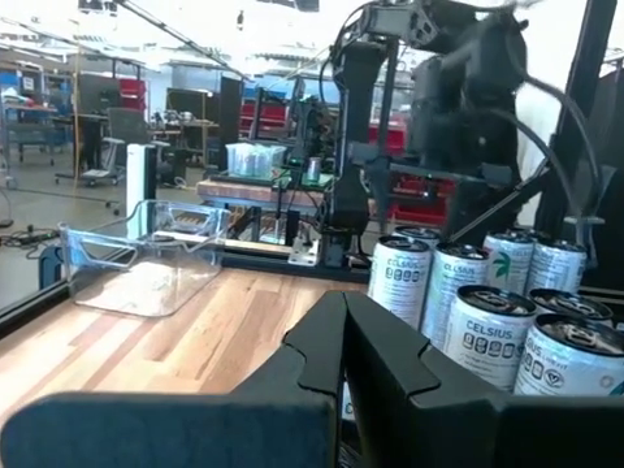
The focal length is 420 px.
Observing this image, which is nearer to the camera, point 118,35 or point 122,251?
point 122,251

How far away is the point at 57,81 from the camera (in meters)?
4.745

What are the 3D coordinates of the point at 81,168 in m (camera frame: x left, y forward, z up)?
(2.747, 4.971, 0.780)

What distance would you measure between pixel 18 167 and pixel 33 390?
556.0cm

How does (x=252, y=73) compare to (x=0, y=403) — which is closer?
(x=0, y=403)

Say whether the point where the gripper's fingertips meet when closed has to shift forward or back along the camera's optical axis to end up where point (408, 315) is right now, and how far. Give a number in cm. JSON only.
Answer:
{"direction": "forward", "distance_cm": 30.8}

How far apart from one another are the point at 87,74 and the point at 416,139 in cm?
523.9

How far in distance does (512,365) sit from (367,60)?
562mm

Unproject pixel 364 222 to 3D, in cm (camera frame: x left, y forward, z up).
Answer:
(-9.4, 75.5, 2.0)

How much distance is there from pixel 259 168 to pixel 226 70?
312.3cm

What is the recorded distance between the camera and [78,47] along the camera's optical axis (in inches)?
179.31

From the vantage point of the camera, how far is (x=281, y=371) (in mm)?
64

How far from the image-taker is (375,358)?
74 mm

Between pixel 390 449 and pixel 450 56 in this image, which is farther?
pixel 450 56

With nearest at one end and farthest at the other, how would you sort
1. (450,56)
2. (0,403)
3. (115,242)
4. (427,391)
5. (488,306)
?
(427,391)
(488,306)
(0,403)
(450,56)
(115,242)

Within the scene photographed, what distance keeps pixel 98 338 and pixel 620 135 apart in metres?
2.994

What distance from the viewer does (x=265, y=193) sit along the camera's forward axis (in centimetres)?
194.2

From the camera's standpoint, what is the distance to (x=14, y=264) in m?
3.037

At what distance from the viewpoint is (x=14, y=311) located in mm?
495

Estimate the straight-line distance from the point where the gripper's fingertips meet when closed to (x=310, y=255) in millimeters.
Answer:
712

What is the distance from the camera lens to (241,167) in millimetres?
2165

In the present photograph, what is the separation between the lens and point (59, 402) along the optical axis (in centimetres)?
3.4

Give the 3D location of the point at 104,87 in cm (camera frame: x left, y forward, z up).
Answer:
(234.9, 473.5, 165.5)

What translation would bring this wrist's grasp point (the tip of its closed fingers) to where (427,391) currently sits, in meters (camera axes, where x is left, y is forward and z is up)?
(-0.007, -0.051, -0.002)

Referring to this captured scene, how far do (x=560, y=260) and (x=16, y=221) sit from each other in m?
4.549

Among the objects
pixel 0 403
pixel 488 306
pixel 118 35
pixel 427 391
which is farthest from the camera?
pixel 118 35

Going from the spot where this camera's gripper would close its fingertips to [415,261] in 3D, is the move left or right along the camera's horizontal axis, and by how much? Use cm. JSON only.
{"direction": "right", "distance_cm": 8.9}
